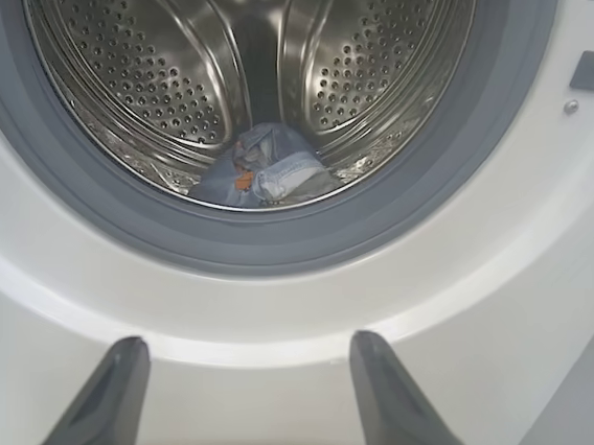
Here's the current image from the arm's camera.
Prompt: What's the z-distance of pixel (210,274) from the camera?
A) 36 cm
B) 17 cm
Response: A

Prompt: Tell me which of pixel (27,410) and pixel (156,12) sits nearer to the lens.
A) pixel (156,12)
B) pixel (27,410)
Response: B

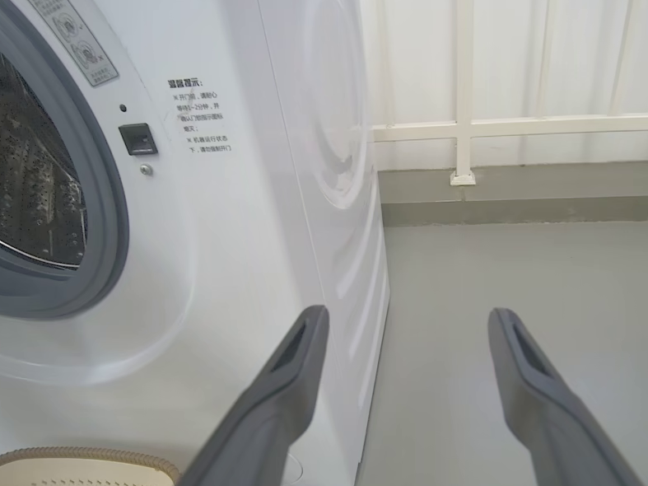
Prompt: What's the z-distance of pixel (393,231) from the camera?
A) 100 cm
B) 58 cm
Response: A

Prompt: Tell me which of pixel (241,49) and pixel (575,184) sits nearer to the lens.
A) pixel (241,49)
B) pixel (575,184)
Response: A

